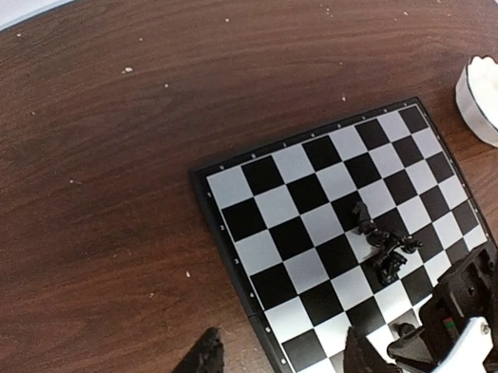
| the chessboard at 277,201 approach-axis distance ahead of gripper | 19.0 centimeters. |
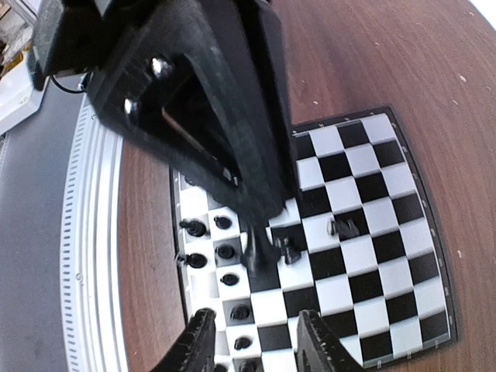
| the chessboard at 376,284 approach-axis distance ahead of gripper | 10.1 centimeters. |
